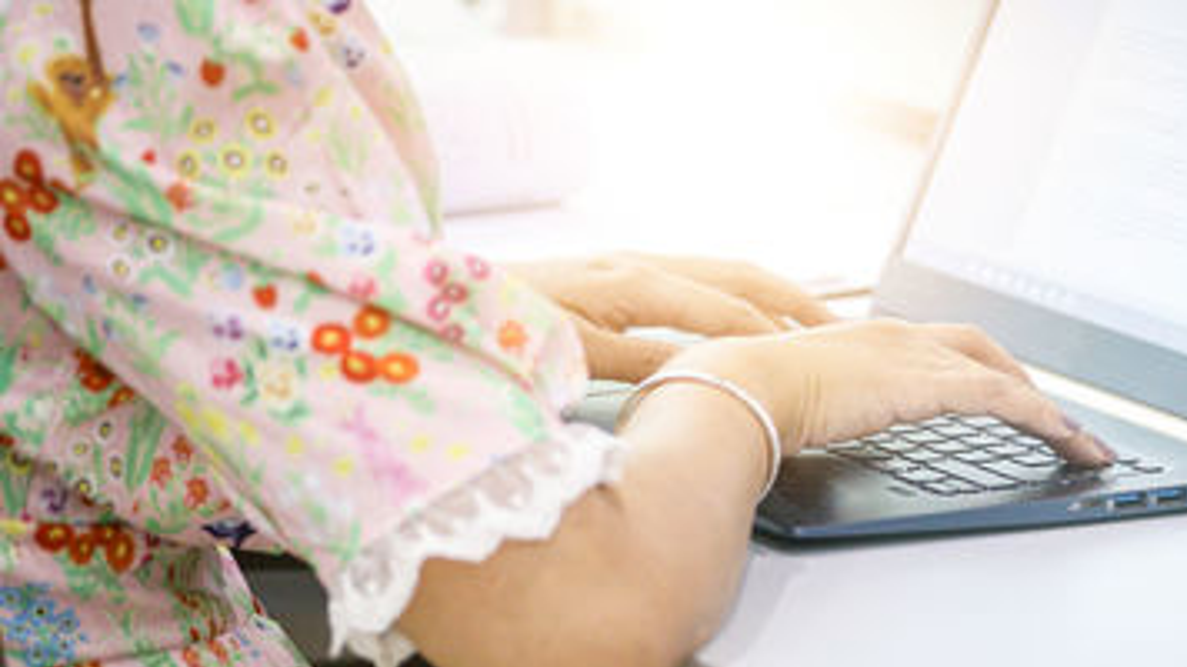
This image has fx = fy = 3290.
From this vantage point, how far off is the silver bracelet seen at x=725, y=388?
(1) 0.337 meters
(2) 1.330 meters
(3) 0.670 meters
2
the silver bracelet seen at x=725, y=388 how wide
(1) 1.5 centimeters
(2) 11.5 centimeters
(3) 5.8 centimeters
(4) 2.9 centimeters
3
